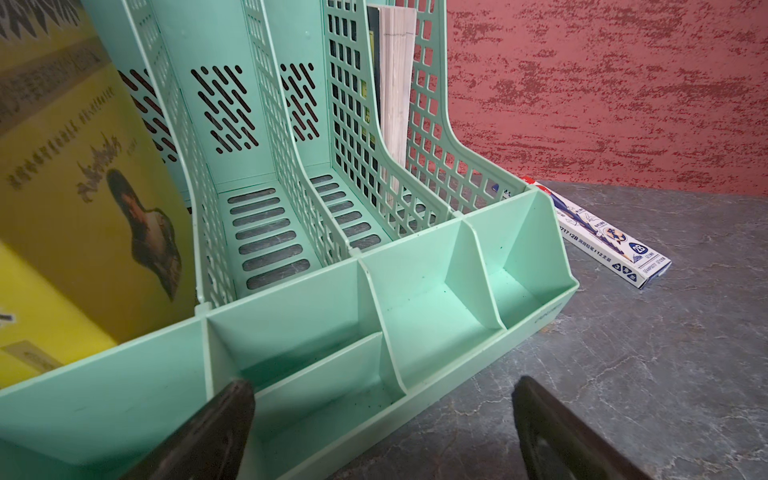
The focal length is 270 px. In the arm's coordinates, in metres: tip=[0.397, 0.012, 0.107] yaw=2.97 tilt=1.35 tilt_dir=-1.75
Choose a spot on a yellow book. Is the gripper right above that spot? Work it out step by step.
Yellow book: pixel (97, 261)
Where the gripper would land: (374, 468)
Offset right in the image: about -0.125 m
Offset up in the image: about 0.043 m
Image right, in the arm's axes = (cos(yaw), sin(yaw)) = (cos(2.97), sin(2.97)) = (-0.985, 0.171)
Image up, in the arm's axes = (-sin(yaw), cos(yaw)) = (-0.171, -0.985)
Move = offset right * image right + offset up * image up = -0.125 * (-0.985, 0.171) + 0.043 * (-0.171, -0.985) = (0.116, -0.064) m
New position = tip + move = (0.397, 0.012) + (0.116, -0.064) = (0.513, -0.052) m
Distance to move = sqrt(0.116^2 + (-0.064)^2) = 0.132 m
Lined up (within 0.02 m)? 0.132 >= 0.02, so no
